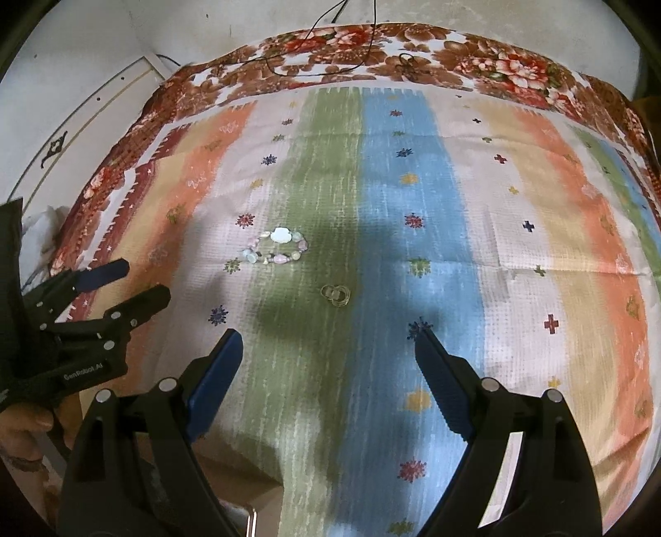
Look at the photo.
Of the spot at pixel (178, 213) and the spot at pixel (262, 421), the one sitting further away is the spot at pixel (178, 213).
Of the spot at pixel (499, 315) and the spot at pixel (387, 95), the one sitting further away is the spot at pixel (387, 95).
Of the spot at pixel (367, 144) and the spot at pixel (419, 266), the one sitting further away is the spot at pixel (367, 144).
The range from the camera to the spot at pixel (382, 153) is 12.3 in.
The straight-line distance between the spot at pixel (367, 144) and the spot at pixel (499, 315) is 10.9 in.
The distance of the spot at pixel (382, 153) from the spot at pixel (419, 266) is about 6.9 in.
